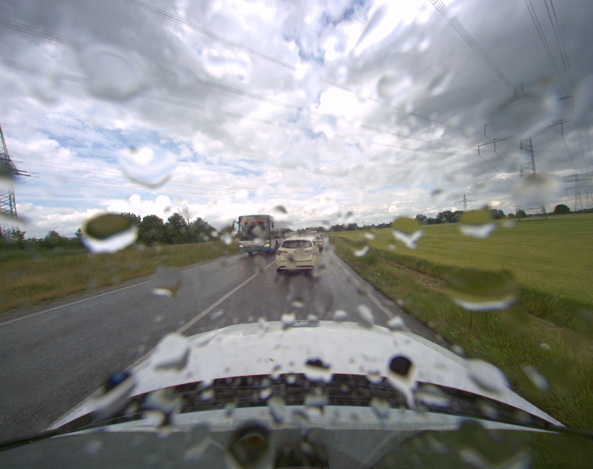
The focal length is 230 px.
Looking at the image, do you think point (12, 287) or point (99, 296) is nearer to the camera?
point (99, 296)

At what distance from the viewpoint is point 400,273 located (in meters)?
9.93

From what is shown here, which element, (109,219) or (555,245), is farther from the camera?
(109,219)

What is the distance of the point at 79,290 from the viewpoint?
278 inches

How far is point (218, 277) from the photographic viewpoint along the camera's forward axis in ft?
28.1

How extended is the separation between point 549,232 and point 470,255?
1182 inches

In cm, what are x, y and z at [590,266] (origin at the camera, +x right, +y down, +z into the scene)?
(1217, 131, 945)

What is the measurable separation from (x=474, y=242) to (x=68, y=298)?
31311mm

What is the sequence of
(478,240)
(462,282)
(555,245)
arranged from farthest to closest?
(478,240) → (555,245) → (462,282)

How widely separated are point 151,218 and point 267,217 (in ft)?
258

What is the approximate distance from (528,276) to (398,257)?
8.23 metres

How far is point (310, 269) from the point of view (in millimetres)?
8632

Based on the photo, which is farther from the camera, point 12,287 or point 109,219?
point 109,219

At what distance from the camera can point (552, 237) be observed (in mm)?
25258

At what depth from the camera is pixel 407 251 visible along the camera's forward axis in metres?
18.6

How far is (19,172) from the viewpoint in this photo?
47.2 m

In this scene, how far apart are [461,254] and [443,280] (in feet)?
22.4

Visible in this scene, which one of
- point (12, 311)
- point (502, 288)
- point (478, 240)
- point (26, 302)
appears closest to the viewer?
point (12, 311)

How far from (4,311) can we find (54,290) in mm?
2791

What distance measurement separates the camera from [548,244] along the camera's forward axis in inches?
722

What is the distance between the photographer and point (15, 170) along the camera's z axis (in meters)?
46.8

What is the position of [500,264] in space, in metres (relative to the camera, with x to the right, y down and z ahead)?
(9.96, 1.42, 11.14)

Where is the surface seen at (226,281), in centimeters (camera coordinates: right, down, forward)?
(-235, 156, 772)
